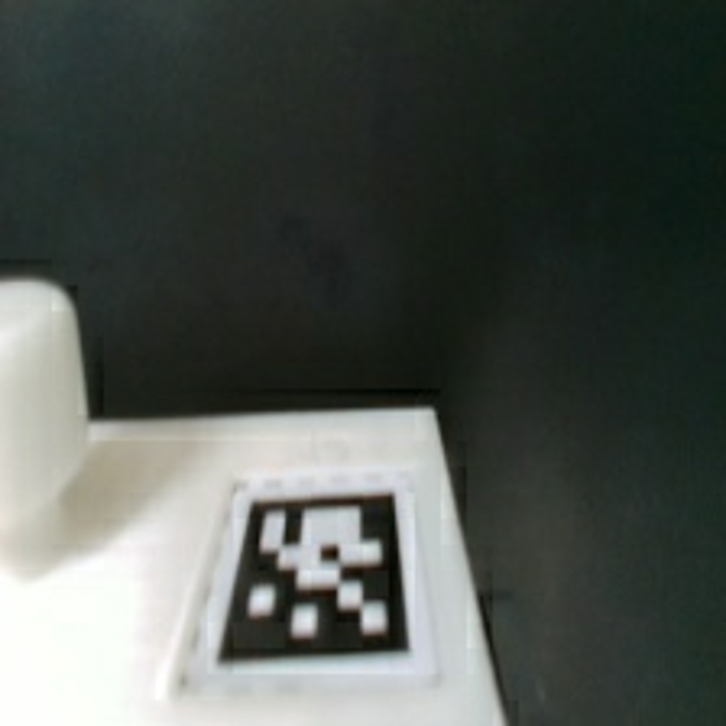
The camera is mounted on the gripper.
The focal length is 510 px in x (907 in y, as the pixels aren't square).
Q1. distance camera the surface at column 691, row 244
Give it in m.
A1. 0.098 meters

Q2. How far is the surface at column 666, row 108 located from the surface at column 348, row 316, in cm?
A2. 6.3 centimeters

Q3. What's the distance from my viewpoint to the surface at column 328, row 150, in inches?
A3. 3.7 inches

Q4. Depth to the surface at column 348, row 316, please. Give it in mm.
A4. 100 millimeters

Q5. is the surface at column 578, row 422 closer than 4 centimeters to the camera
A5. nope

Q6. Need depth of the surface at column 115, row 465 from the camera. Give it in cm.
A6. 7.9 centimeters

